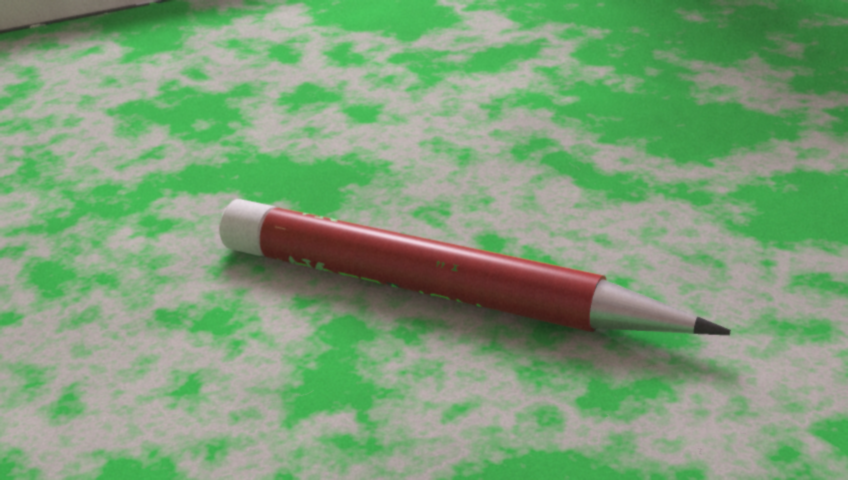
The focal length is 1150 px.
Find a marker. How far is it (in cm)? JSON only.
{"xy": [451, 271], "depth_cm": 27.7}
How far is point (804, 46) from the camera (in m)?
0.411
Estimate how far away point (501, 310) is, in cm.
27.6
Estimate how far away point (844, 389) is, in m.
0.249
